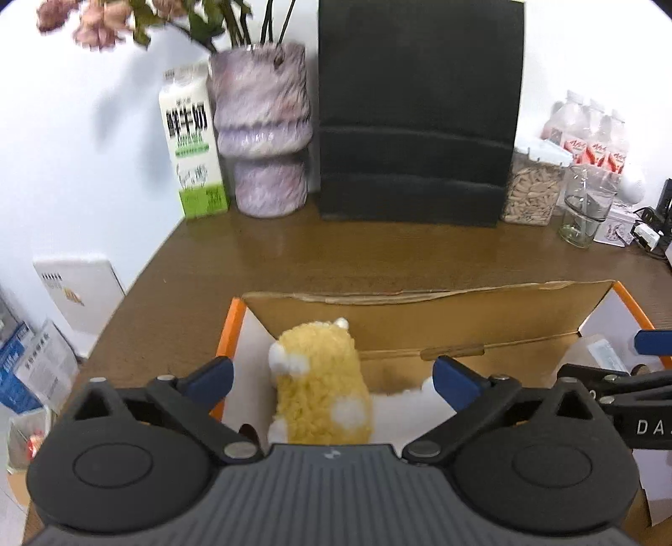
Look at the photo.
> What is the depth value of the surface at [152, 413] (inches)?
I'd say 3 in.
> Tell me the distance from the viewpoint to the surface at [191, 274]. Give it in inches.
I'd estimate 14 in.
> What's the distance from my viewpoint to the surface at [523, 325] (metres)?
Around 0.23 m.
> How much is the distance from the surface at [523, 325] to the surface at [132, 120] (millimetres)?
About 674 mm apart.
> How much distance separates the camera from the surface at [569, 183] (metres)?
That's 0.36 m.
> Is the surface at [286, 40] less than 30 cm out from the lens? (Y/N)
N.
